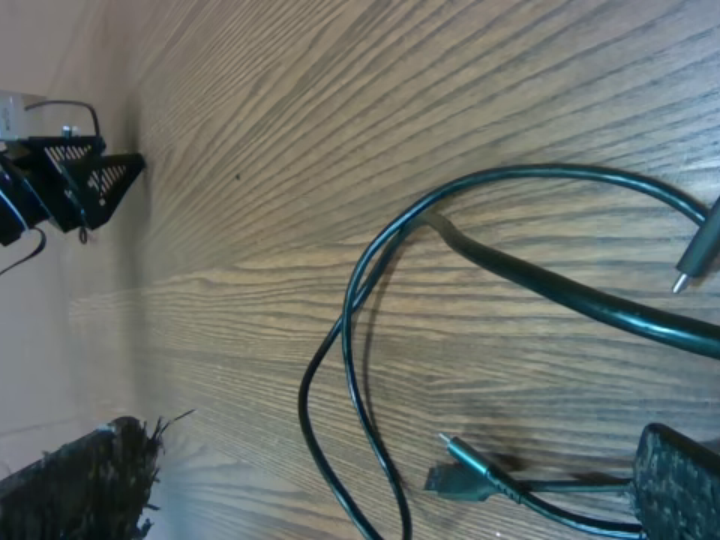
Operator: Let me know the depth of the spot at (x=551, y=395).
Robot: 7.2 inches
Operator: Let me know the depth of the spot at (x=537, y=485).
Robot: 7.4 inches
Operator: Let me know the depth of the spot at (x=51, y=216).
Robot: 19.3 inches
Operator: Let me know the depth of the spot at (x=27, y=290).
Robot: 37.8 inches
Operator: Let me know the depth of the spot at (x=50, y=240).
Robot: 38.9 inches
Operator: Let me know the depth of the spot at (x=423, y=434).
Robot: 9.4 inches
